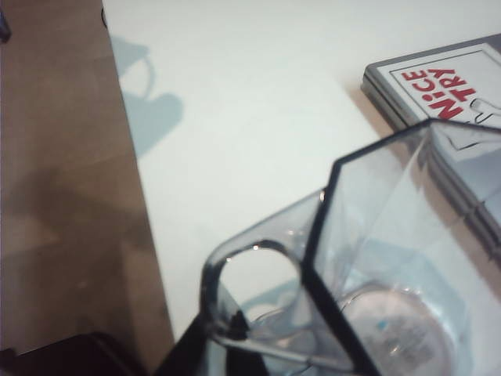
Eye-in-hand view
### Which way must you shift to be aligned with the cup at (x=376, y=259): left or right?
Aligning the TCP with the cup at (x=376, y=259) requires a shift to the right.

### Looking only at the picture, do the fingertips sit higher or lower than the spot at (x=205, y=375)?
The fingertips are higher in the picture.

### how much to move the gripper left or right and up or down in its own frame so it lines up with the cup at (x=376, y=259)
The alignment correction needed for the cup at (x=376, y=259) in the gripper's frame is 7.1 cm right and 4.9 cm down.

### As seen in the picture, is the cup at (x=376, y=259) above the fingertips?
Yes.

